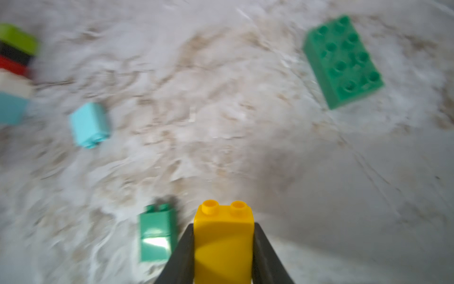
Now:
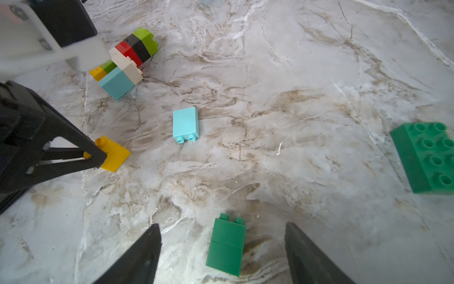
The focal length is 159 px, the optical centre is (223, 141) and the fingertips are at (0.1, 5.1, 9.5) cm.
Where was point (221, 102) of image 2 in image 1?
[122, 83]
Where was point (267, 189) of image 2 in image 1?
[188, 163]
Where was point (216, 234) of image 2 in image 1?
[143, 230]
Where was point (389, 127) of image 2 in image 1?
[301, 41]
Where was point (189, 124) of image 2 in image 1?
[88, 125]
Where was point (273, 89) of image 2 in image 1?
[173, 43]
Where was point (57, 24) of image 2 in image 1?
out of view
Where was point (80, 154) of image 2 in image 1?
out of view
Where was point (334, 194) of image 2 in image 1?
[253, 142]
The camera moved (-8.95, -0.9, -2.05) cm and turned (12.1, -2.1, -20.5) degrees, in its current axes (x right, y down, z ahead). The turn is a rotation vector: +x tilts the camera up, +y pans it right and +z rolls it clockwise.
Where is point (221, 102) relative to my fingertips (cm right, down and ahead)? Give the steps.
Same point in image 1: (122, 83)
Lens distortion: small
With the camera's turn undone = (122, 83) rotated by (-12.1, 2.1, 20.5) degrees = (155, 92)
Disparity in x = 155 - 221 = -66 px
Pixels from centre = 155 - 223 = -68 px
Depth = (focal length · move right - pixels from centre · move ahead) / disparity = (159 · (-8.95) - (-68) · (-2.05)) / (-66) = (-1423.05 - 139.4) / (-66) = -1562.45 / (-66) = 23.7 cm
Right of the camera ≈ -0.3 cm
Down from the camera ≈ -5.3 cm
Offset = (right, down, depth) - fingertips = (-0.3, -5.3, 23.7) - (0.1, 5.1, 9.5) = (-0.4, -10.4, 14.2) cm
Is that point where the fingertips would close? no
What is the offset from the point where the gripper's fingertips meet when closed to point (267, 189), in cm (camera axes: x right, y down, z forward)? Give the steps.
Same point in image 1: (188, 163)
Lens distortion: small
With the camera's turn undone = (188, 163) rotated by (-12.1, 2.1, 20.5) degrees = (181, 184)
Disparity in x = 181 - 267 = -86 px
Pixels from centre = 181 - 223 = -42 px
Depth = (focal length · move right - pixels from centre · move ahead) / disparity = (159 · (-8.95) - (-42) · (-2.05)) / (-86) = (-1423.05 - 86.1) / (-86) = -1509.15 / (-86) = 17.5 cm
Right of the camera ≈ 4.8 cm
Down from the camera ≈ 5.0 cm
Offset = (right, down, depth) - fingertips = (4.8, 5.0, 17.5) - (0.1, 5.1, 9.5) = (4.7, -0.1, 8.0) cm
Is that point where the fingertips would close? no
